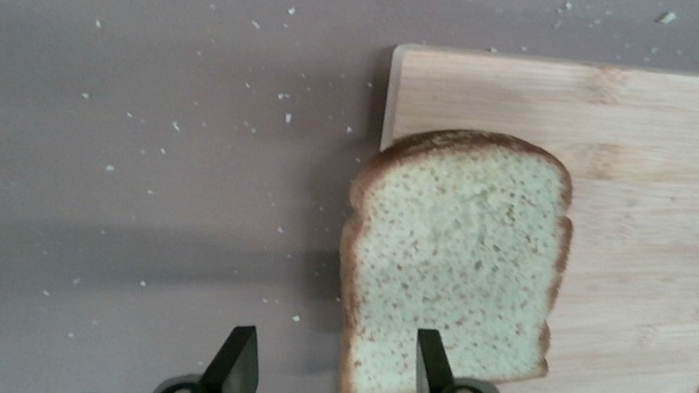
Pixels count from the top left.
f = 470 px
Operator: left or right of the jaws: the cutting board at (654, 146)
a. left b. right
Robot: b
Operator: left or right of the jaws: the slice
a. left b. right
Robot: b
Operator: Along the gripper's pointing direction, how far is the fingertip plane from the cutting board?
a. 131 mm b. 75 mm
Robot: b
Operator: How much more forward travel do the fingers need to be level with the slice?
a. 52 mm b. 73 mm
Robot: a
Operator: Report the slice's offset above or below the gripper's aim line in the gripper's frame.
a. down 25 mm b. up 25 mm
Robot: b
Operator: Up or down from the gripper's aim in the wrist cam: how far to the cutting board?
a. up 69 mm b. down 69 mm
Robot: a
